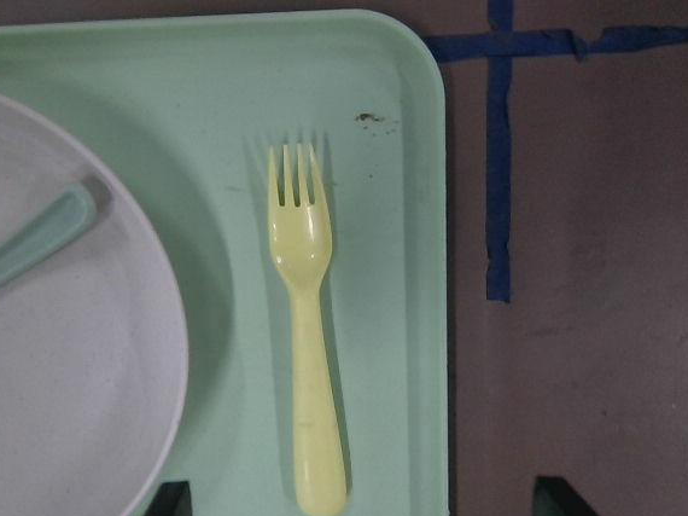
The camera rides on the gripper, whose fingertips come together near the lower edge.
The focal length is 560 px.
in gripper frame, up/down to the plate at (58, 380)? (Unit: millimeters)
14 mm up.

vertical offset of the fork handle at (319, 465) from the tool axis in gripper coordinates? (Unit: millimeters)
25 mm down.

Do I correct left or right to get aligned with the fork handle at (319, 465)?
Left.

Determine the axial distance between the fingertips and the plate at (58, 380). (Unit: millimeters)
About 77 mm.

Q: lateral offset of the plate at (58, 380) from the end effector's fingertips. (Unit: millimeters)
121 mm left.

